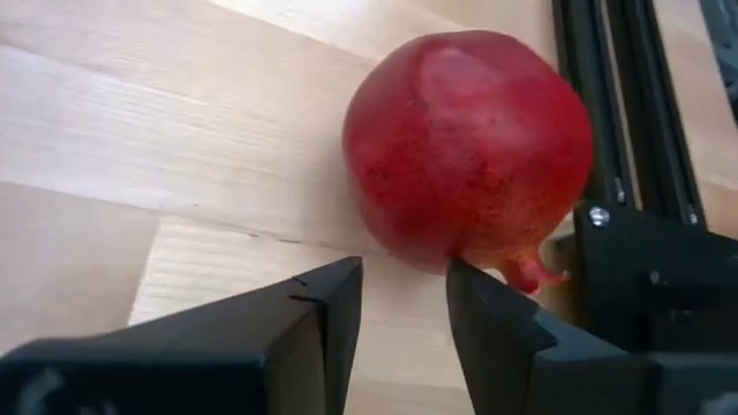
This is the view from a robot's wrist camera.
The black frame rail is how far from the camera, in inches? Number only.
9.6
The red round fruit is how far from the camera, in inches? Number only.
3.6
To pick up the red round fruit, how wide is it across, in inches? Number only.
2.8
